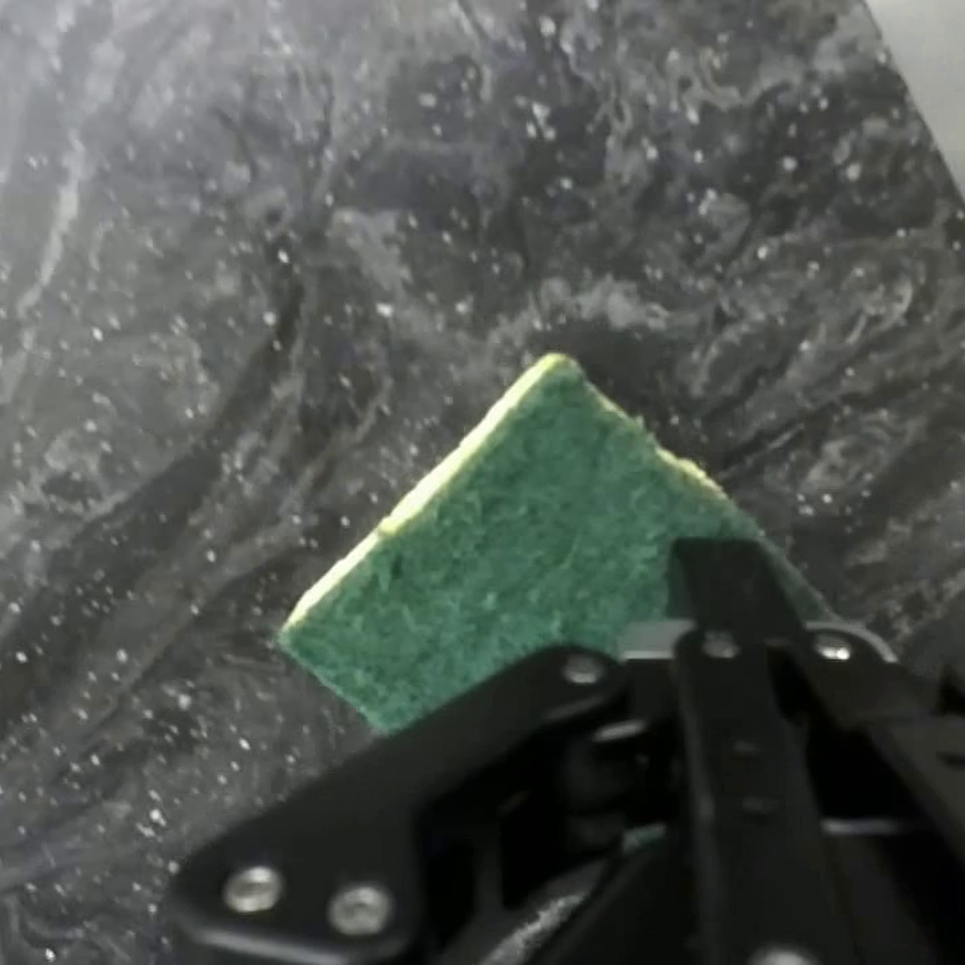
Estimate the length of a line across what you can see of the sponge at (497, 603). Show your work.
True span: about 7.3 cm
Endpoints: (376, 727), (656, 444)
Span in the image = sqrt((656 - 376)^2 + (727 - 444)^2) = 398 px
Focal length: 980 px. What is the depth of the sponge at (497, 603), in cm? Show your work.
Distance = focal length * true span / span in the image = 980 * 7.3 / 398 = 18.0 cm
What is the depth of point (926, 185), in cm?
16.8
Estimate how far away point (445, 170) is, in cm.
16.5
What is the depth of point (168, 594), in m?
0.19
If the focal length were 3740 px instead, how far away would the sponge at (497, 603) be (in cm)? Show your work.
Distance = focal length * true span / span in the image = 3740 * 7.3 / 398 = 68.6 cm
